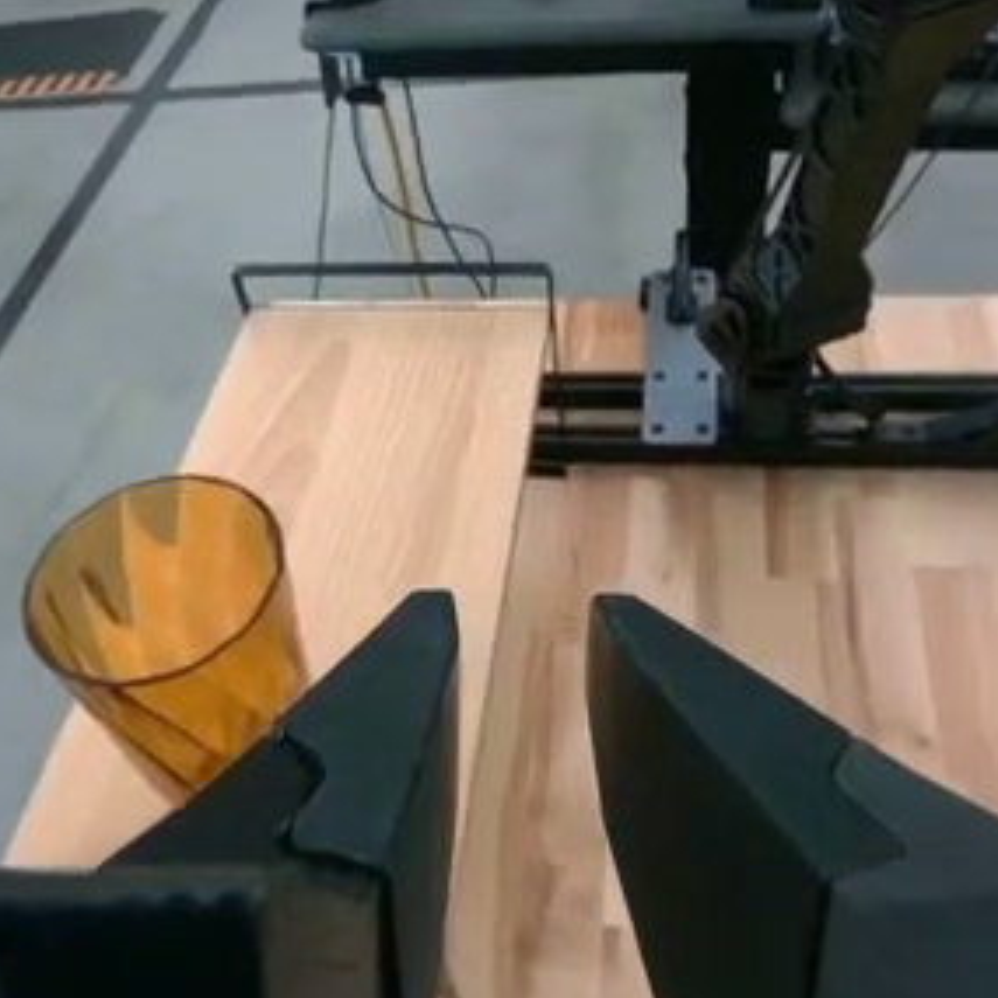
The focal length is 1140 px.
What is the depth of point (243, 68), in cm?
324.2
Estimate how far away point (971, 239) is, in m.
2.17
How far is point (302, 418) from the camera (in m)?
0.66
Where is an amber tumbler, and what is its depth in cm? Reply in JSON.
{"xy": [166, 625], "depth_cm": 42.2}
